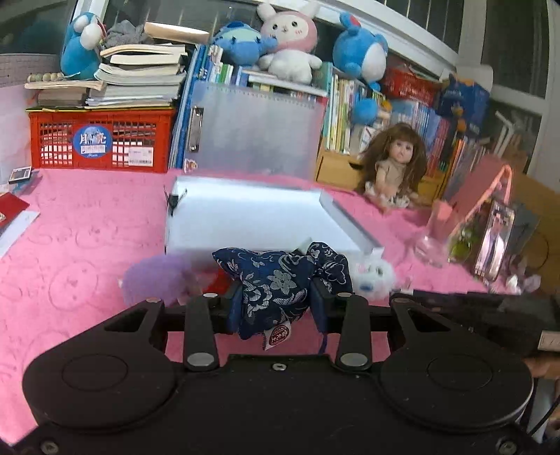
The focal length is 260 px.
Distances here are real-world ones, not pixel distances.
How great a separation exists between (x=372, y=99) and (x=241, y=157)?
0.401 metres

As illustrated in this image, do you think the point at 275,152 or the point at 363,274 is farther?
the point at 275,152

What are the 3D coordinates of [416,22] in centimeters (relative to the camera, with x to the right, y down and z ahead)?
(58.1, -83.9, 74.5)

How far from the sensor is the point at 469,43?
68.9 cm

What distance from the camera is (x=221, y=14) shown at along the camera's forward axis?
607 millimetres

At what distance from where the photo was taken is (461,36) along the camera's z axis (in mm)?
720

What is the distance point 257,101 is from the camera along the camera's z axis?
1.806 ft

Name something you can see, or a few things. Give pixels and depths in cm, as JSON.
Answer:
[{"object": "open white box", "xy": [252, 217], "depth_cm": 42.8}, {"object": "dark blue floral pouch", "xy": [280, 280], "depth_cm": 14.5}]

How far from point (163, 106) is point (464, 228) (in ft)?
2.251

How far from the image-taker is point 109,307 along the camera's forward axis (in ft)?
0.667

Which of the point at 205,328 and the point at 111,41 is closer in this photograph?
the point at 205,328

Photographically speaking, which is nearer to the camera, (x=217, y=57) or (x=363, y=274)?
(x=363, y=274)

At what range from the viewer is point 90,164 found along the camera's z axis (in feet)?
1.569

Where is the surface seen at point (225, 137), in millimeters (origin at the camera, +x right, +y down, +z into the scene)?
(-120, -187, 556)

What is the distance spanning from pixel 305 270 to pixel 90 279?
23.3 centimetres

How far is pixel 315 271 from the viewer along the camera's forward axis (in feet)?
0.523

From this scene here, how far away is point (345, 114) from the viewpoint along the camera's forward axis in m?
0.692

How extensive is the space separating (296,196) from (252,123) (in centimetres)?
20.1
